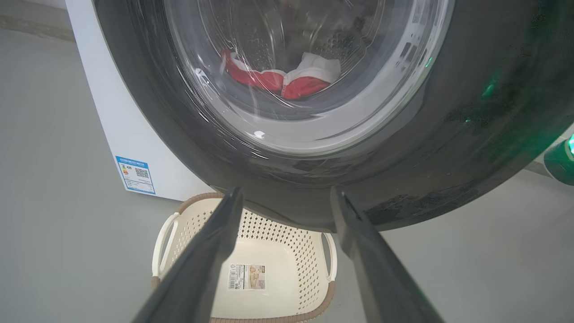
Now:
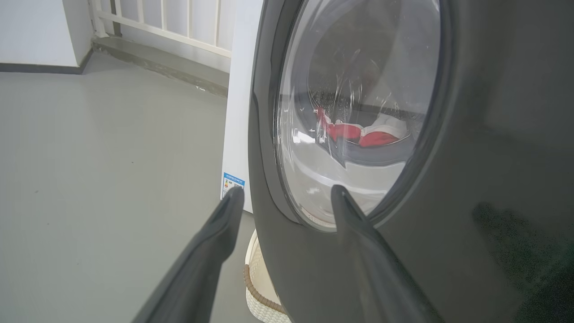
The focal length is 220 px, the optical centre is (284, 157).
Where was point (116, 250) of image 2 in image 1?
out of view
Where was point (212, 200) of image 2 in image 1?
[118, 195]
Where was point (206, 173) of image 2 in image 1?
[107, 162]
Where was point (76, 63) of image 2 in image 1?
out of view
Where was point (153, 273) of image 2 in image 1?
[45, 306]
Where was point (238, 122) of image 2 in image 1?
[111, 91]
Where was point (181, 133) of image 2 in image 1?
[67, 114]
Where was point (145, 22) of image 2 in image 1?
out of view
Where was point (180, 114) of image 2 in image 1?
[62, 89]
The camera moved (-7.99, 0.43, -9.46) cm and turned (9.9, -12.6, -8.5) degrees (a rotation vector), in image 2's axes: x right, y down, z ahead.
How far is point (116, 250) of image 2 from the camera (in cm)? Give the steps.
Same point in image 1: out of view, so can't triangulate
Estimated depth ≈ 52.7 cm
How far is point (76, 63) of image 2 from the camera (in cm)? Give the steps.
Same point in image 1: out of view, so can't triangulate
Estimated depth ≈ 101.0 cm
